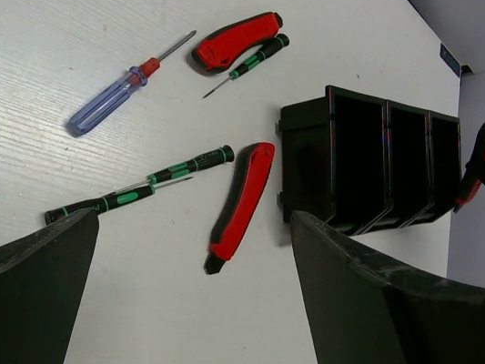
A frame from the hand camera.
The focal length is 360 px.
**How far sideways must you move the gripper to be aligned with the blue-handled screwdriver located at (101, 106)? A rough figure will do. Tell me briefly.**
3 inches to the left.

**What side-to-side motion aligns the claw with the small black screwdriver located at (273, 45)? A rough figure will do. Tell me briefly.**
Something like 3 inches to the right.

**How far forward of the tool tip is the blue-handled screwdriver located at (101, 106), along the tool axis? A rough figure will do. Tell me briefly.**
Approx. 6 inches.

